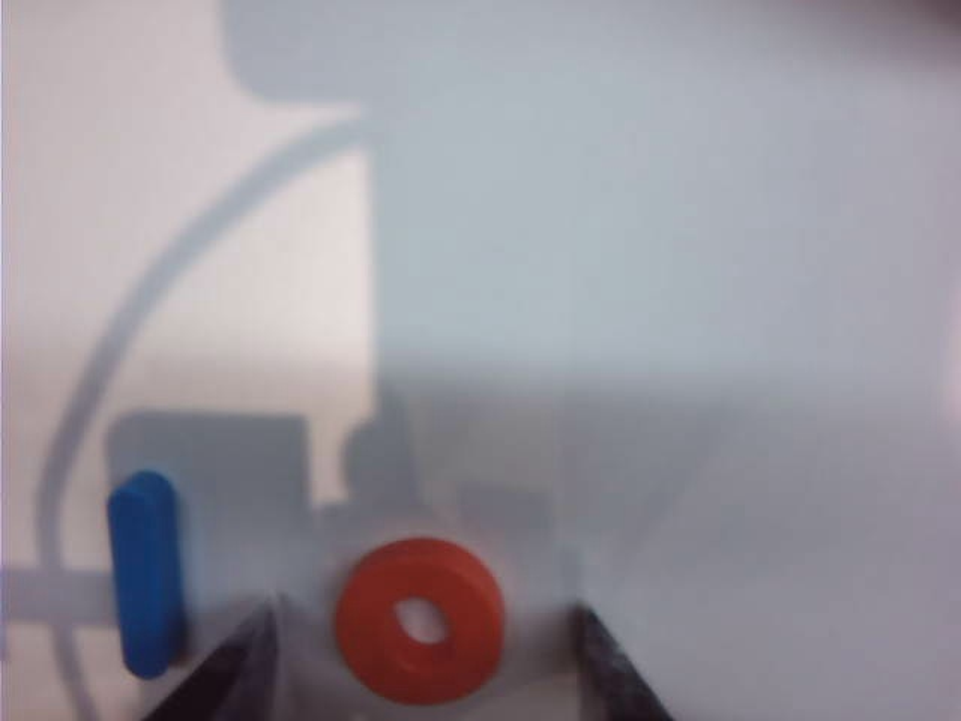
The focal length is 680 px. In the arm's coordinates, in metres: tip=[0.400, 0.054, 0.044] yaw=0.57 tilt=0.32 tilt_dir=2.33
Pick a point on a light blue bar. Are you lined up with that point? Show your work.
Light blue bar: at (147, 571)
Where the gripper would land: (430, 607)
Gap right in the image ≈ -0.041 m
Gap up in the image ≈ 0.005 m
Image right, in the arm's axes = (cos(yaw), sin(yaw)) = (cos(0.57), sin(0.57)) = (0.842, 0.540)
Image up, in the arm's axes = (-sin(yaw), cos(yaw)) = (-0.540, 0.842)
Move = gap right × image right + gap up × image up = -0.041 × (0.842, 0.540) + 0.005 × (-0.540, 0.842) = (-0.037, -0.018) m
Target = tip + move = (0.400, 0.054) + (-0.037, -0.018) = (0.363, 0.036) m
Length of the move = √((-0.037)² + (-0.018)²) = 0.041 m
Lined up (within 0.02 m)? 0.041 ≥ 0.02, so no
